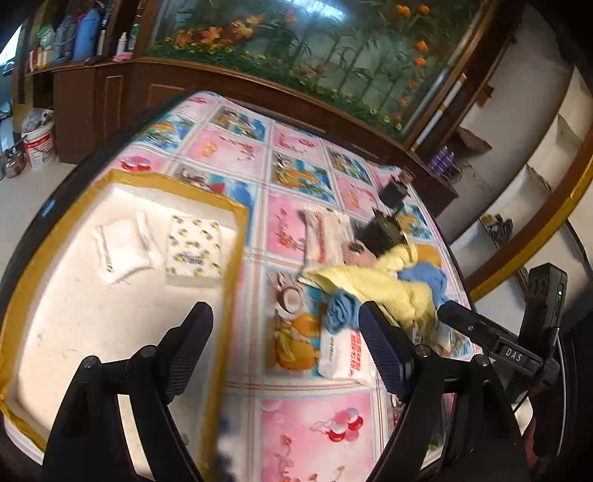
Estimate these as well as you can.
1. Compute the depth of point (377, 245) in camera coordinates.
32.4 cm
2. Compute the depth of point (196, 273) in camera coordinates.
19.6 cm
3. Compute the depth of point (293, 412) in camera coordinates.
16.9 cm
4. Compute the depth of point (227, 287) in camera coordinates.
18.8 cm
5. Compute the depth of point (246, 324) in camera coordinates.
21.1 cm
